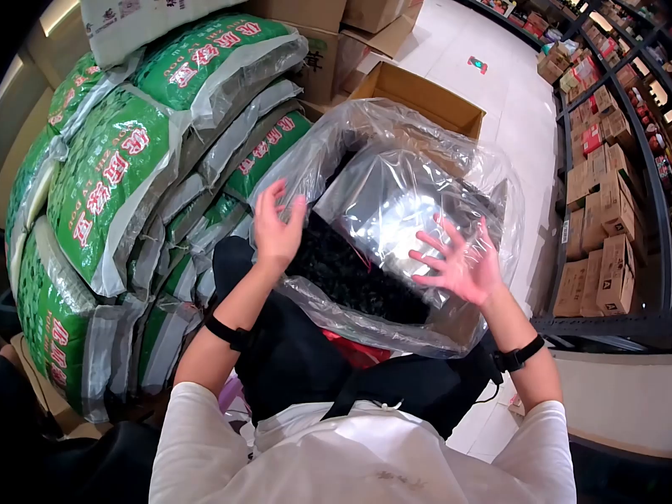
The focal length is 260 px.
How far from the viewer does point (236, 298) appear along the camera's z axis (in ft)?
1.168

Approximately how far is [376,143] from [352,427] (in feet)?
1.824

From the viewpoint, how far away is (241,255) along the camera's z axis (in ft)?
1.772

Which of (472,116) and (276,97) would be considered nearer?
(276,97)

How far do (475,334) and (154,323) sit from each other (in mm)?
868

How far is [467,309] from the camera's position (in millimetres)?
514

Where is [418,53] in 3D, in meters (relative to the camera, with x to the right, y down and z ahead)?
(0.537, -1.383, 1.331)

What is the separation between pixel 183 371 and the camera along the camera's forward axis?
29.6 cm

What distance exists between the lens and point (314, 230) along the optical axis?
76.2cm

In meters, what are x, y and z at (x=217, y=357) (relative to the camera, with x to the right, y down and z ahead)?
(-0.168, 0.147, 0.312)

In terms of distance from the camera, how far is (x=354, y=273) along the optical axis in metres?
0.779

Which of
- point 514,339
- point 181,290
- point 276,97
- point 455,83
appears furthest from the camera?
point 455,83

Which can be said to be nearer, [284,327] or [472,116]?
[284,327]

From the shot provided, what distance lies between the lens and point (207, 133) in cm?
48.3

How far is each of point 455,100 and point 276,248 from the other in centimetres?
78.5

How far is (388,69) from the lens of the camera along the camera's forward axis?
0.717 metres

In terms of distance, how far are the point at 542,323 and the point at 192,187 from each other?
1.521 meters

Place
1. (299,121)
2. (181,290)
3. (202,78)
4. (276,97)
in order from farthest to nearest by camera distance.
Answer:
(299,121) → (181,290) → (276,97) → (202,78)

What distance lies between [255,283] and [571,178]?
171.1 cm

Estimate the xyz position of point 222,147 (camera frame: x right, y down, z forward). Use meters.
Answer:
(-0.293, -0.263, 0.570)

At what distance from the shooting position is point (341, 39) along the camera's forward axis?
54.6 cm

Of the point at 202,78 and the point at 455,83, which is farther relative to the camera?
the point at 455,83

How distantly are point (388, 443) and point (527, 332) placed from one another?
27.1 centimetres
